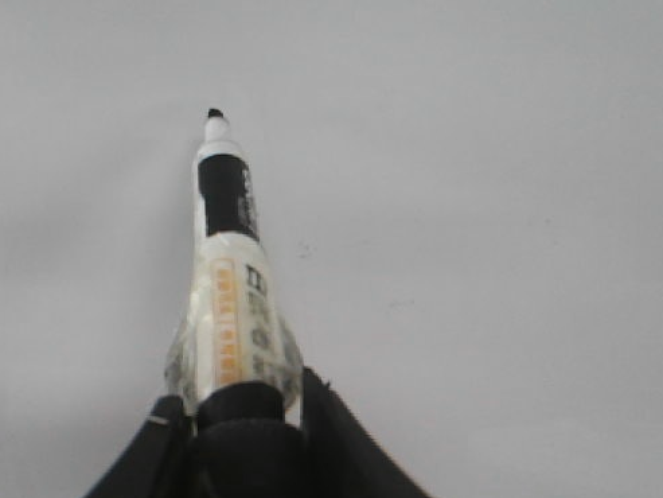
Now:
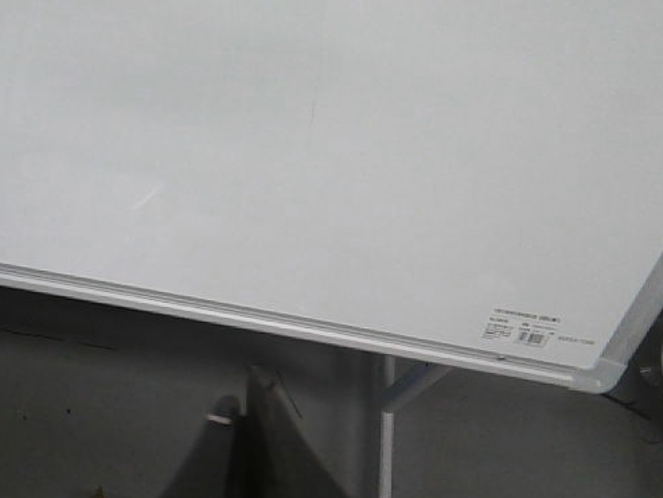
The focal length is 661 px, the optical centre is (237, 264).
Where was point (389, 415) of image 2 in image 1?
out of view
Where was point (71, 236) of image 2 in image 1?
out of view
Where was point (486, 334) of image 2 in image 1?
out of view
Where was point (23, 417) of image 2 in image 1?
out of view
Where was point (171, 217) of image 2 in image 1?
out of view
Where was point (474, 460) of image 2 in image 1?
out of view
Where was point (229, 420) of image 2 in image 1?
on the gripper
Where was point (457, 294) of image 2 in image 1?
out of view
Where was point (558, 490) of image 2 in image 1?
out of view
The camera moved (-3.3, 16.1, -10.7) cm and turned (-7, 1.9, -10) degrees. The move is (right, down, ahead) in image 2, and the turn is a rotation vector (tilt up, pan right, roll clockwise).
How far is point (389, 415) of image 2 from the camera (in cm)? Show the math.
Same point in image 1: out of view, so can't triangulate
Estimated depth: about 106.6 cm
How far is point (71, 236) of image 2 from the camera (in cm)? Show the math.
Same point in image 1: out of view, so can't triangulate
Estimated depth: about 44.1 cm
